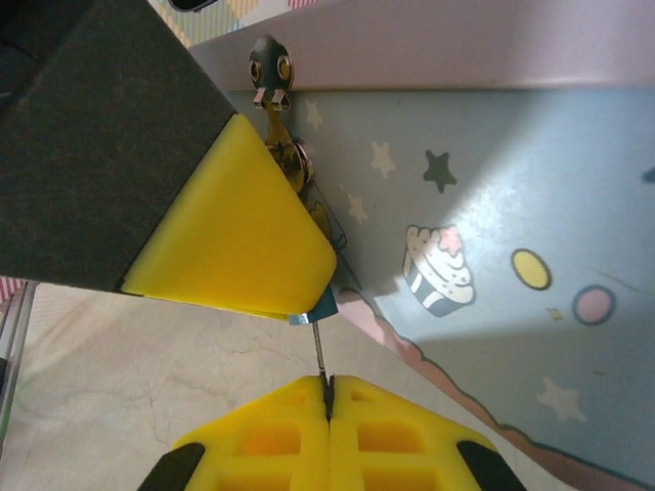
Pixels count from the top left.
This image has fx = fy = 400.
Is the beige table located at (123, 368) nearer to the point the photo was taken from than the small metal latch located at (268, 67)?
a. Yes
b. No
b
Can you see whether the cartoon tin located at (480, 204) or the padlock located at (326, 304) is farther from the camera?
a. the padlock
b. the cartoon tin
a
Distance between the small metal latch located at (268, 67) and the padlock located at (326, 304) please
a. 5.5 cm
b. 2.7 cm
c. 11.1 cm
a
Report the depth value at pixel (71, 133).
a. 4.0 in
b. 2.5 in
b
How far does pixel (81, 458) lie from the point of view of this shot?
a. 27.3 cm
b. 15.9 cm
a
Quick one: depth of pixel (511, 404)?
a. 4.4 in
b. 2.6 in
b
